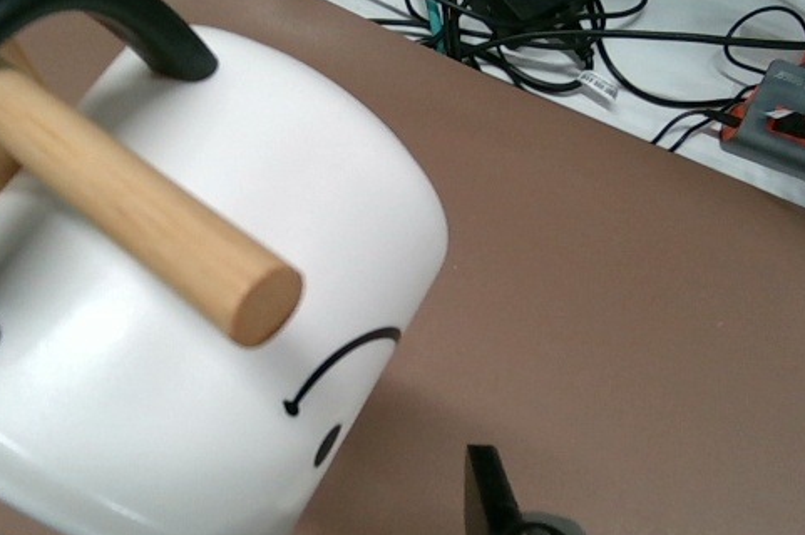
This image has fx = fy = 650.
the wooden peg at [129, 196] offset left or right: Left 1.7 cm
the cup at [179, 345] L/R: Left
